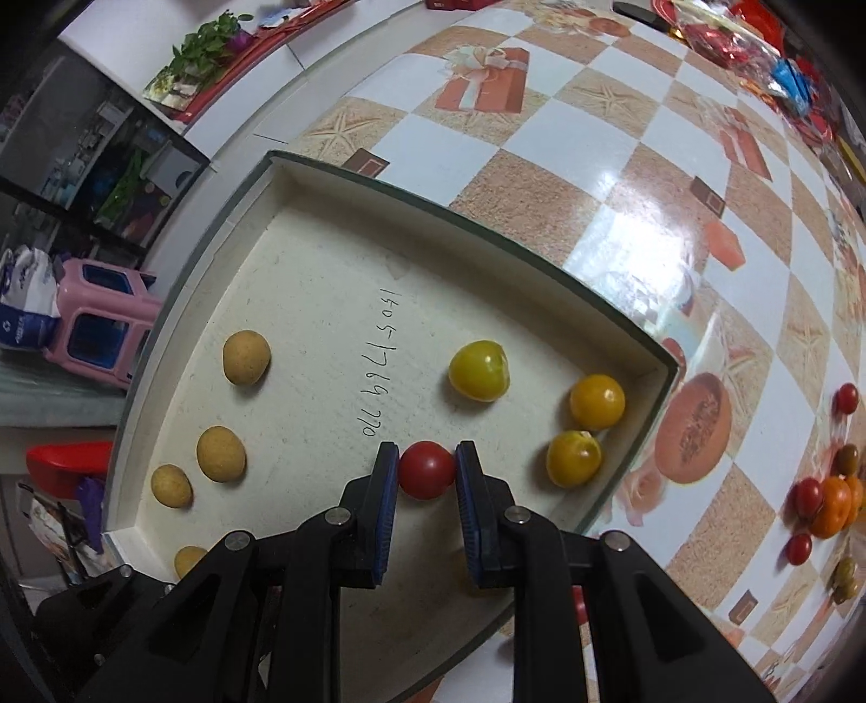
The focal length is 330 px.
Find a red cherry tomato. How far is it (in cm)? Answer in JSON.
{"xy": [425, 469], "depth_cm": 10.8}
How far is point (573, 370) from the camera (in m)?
0.123
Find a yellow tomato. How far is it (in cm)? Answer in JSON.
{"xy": [572, 452], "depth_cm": 10.5}
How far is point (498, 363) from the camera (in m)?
0.112
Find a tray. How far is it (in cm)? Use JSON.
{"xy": [304, 259], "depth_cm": 15.2}
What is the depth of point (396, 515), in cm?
12.9
